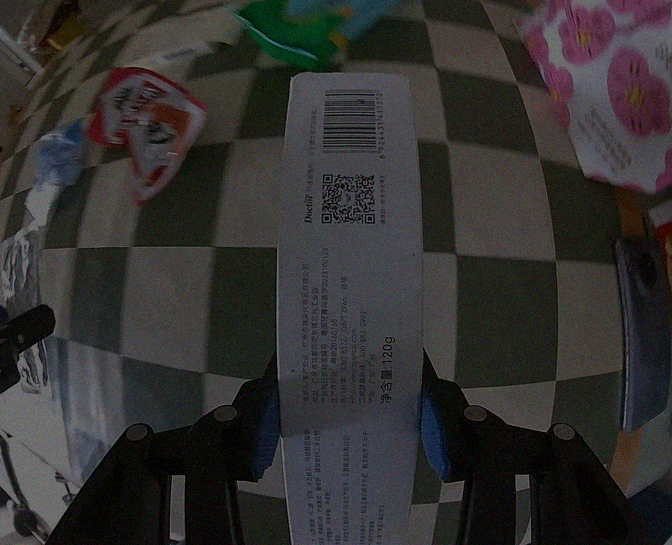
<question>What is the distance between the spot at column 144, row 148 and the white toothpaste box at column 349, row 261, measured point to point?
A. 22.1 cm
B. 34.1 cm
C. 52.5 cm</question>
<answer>A</answer>
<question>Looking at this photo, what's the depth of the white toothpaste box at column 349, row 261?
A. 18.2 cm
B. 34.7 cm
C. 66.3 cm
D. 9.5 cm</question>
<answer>D</answer>
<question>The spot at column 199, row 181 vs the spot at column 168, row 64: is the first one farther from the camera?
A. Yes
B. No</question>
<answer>B</answer>
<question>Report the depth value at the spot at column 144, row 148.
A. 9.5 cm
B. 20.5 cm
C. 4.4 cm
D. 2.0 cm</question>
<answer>B</answer>
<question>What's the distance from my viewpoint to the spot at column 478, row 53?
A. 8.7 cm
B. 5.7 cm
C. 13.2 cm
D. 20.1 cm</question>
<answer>D</answer>
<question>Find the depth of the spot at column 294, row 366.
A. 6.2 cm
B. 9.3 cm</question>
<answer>B</answer>
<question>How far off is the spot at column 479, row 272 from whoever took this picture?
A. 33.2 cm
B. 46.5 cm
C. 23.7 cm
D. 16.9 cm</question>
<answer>D</answer>
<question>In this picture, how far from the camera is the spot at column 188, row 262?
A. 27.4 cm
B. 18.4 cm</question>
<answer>B</answer>
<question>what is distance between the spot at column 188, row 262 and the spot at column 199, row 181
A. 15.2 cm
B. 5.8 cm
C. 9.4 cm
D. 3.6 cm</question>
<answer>B</answer>
